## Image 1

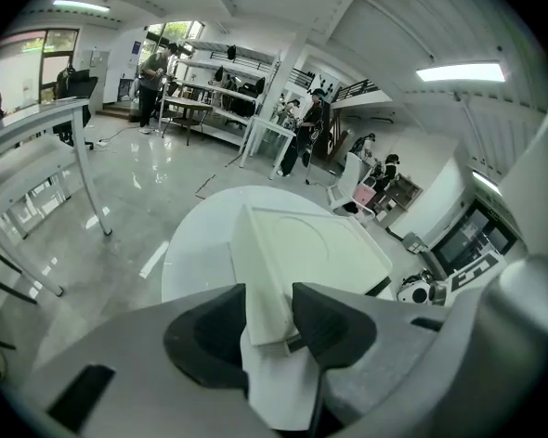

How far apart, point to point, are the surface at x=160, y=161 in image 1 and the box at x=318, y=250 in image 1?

Approx. 2.03 m.

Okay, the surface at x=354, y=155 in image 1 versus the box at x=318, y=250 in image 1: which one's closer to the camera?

The box at x=318, y=250 in image 1.

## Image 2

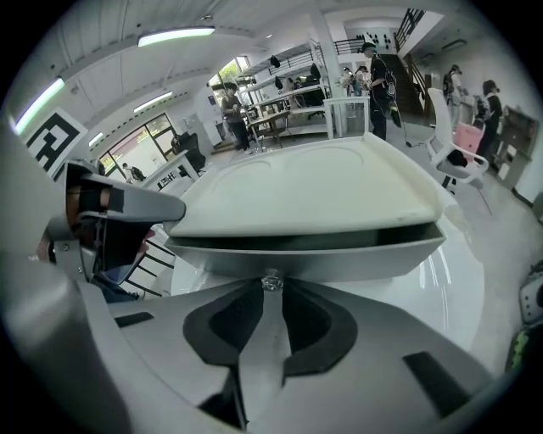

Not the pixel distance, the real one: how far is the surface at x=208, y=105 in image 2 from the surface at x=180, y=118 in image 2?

Approx. 1.46 m.

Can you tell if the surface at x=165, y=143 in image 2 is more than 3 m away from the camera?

Yep.

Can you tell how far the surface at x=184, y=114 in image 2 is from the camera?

Approx. 3.60 m.

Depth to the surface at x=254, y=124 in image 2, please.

Approx. 2.12 m.

